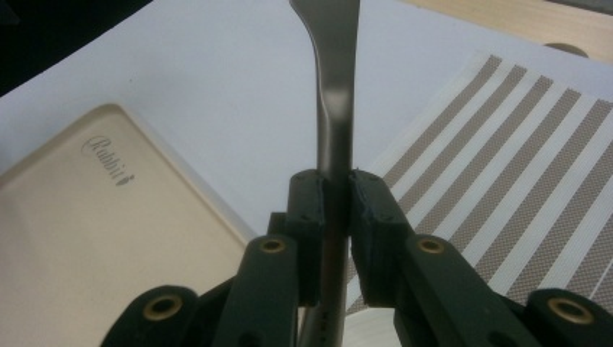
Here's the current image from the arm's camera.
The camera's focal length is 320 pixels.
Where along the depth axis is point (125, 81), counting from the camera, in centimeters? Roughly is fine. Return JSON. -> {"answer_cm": 41}
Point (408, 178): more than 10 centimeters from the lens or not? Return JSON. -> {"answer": true}
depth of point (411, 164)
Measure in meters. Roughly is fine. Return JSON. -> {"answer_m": 0.26}
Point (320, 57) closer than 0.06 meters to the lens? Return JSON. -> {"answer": false}
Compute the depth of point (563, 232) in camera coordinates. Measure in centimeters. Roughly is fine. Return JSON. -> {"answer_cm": 21}
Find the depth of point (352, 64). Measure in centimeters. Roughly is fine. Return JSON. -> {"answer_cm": 8}
